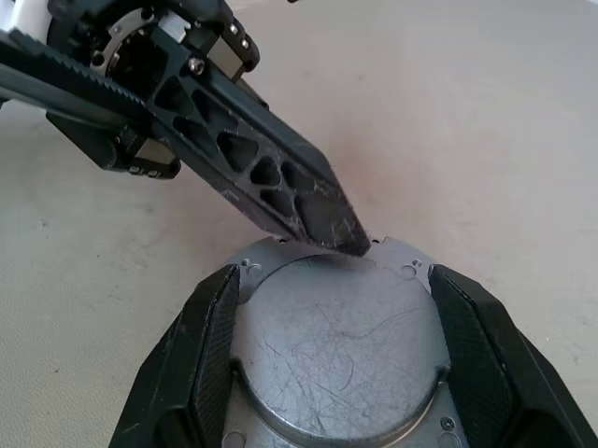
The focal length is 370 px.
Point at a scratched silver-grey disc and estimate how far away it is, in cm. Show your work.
Location: (339, 349)
Opposite edges: (233, 355), (443, 339)
Size in the image = sqrt((443 - 233)^2 + (355 - 339)^2) = 211 px
True size: about 5.2 cm
Distance from the camera = focal length * true size / size in the image = 370 * 5.2 / 211 = 9.1 cm
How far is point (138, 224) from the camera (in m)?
0.167
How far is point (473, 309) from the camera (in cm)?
8.0
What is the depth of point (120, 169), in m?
0.104
